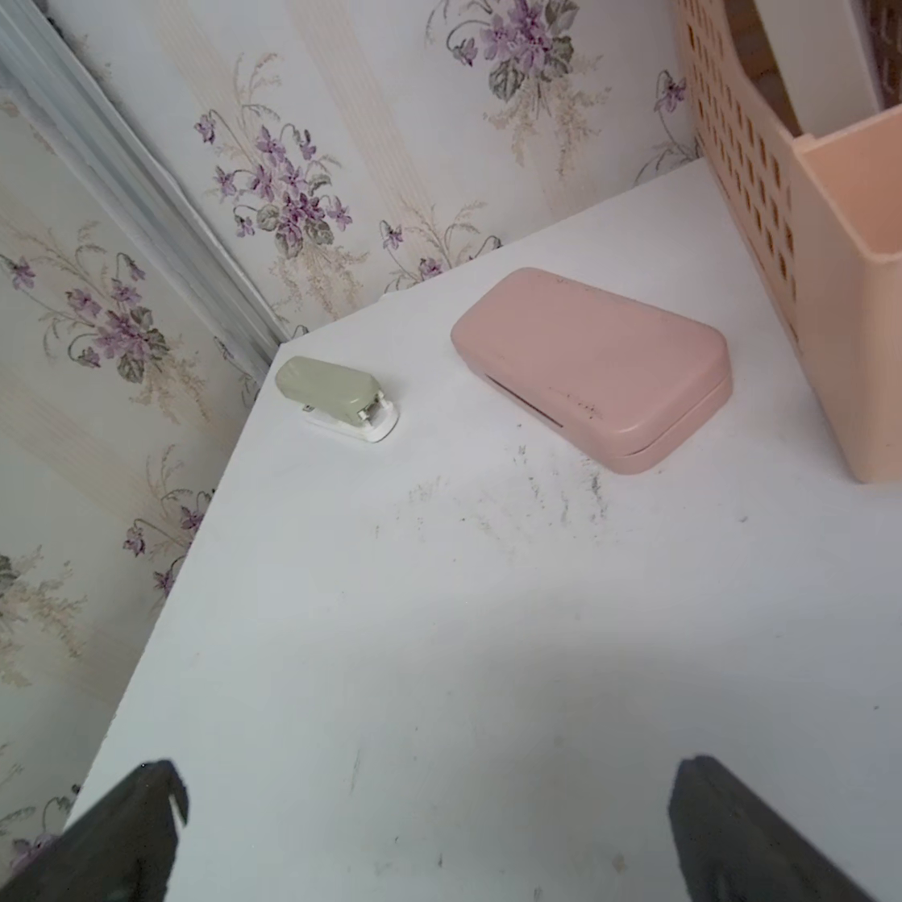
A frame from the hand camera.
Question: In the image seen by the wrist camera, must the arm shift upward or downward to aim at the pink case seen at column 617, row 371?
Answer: up

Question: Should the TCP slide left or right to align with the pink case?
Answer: right

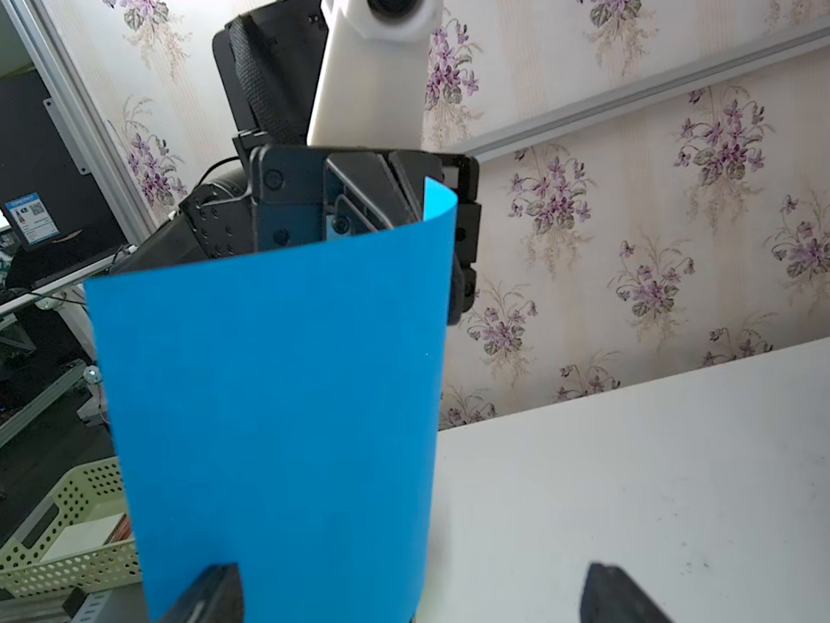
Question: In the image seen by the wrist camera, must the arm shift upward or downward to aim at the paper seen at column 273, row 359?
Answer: up

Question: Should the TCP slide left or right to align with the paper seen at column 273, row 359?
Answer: left

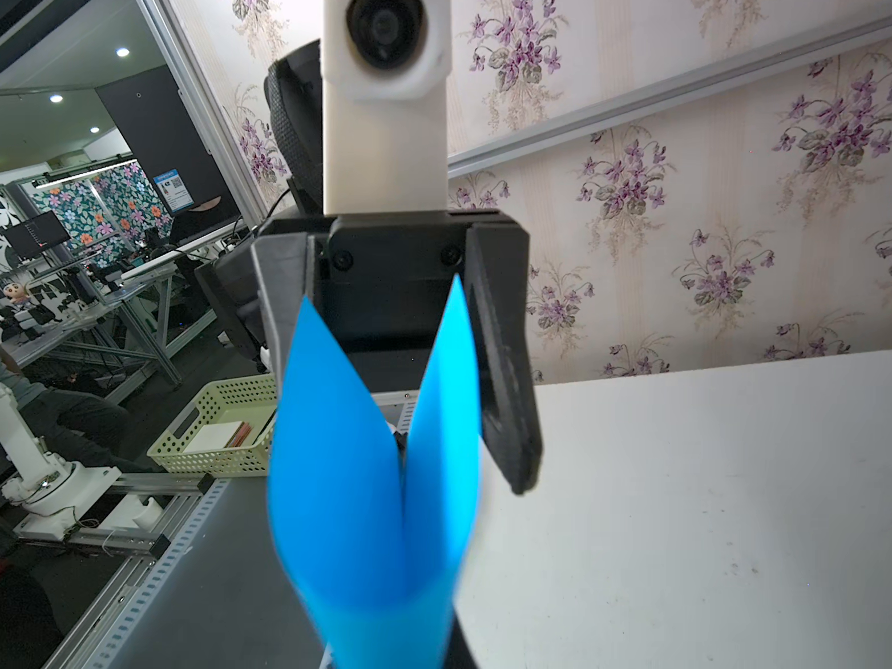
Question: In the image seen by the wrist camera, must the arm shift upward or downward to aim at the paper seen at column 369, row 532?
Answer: up

